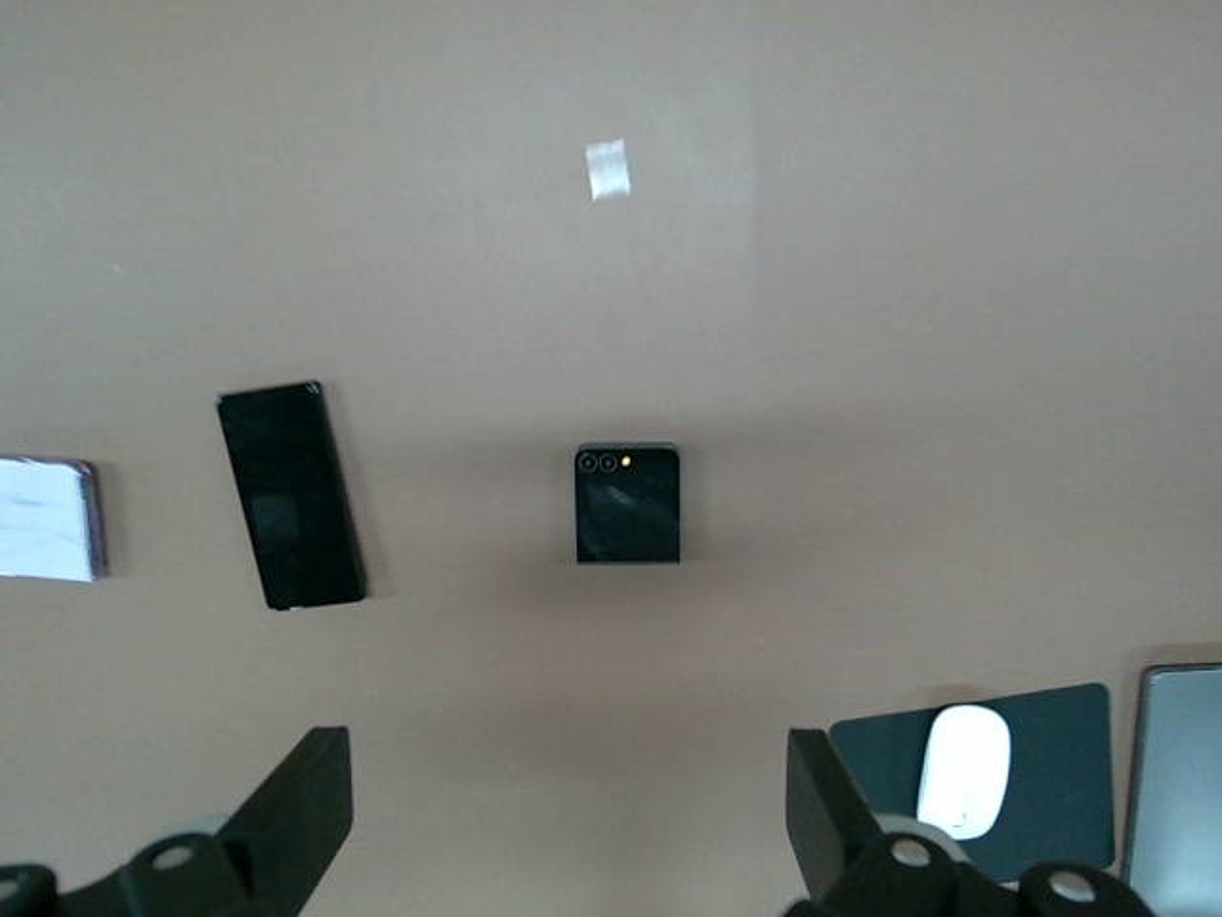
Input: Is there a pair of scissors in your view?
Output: No, I don't see any scissors.
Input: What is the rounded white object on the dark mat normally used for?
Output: Moving a computer's pointer and clicking
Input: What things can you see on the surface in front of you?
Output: I can see two black phones, a small whitish scrap, a white mouse on a dark mat, a white-topped object at the left edge and a flat grey object at the right edge.
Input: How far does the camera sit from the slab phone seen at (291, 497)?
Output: 50.8 cm
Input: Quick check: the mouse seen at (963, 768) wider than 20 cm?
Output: No
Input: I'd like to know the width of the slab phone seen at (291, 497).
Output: 7.4 cm
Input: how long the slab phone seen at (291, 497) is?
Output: 15.6 cm
